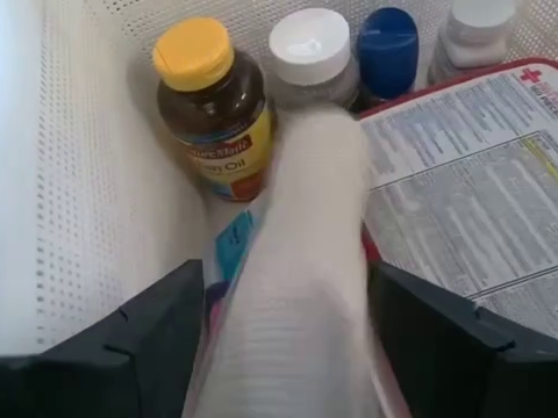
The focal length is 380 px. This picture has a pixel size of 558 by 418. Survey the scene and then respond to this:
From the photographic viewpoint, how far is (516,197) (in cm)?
19.0

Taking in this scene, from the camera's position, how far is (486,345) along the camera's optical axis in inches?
2.45

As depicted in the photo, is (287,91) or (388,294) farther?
(287,91)

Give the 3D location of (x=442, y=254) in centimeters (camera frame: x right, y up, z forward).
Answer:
(7.7, -2.2, 18.4)

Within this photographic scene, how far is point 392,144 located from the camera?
21.2 centimetres

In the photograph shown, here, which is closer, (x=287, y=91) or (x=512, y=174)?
(x=512, y=174)

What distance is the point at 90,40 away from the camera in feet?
0.575

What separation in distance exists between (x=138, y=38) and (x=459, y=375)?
241 mm

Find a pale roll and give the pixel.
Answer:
(301, 251)

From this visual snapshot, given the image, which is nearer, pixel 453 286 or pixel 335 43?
pixel 453 286

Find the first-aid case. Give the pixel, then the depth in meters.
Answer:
(506, 174), 0.196 meters

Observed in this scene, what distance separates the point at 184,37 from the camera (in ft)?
0.642

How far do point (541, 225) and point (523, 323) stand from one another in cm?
4.8

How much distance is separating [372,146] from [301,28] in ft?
0.270

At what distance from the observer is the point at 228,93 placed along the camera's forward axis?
0.204 m

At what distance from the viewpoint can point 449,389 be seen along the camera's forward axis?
7.2 centimetres

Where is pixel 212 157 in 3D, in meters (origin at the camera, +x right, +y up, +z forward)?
(-0.041, 0.032, 0.229)

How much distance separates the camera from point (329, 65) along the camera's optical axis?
8.97 inches
